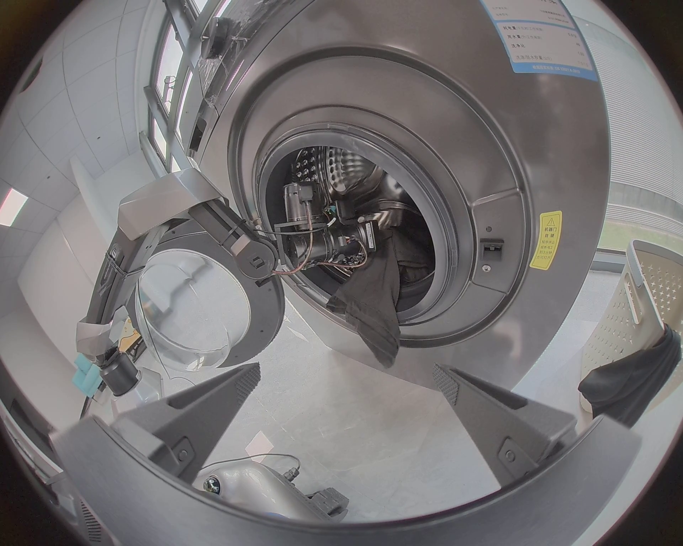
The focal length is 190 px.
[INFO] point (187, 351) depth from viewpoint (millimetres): 385
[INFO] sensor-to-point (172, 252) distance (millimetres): 293
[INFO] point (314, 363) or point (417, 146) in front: point (417, 146)
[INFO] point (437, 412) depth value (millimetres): 349
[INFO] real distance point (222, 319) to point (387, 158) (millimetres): 459
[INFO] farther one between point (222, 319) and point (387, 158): point (222, 319)
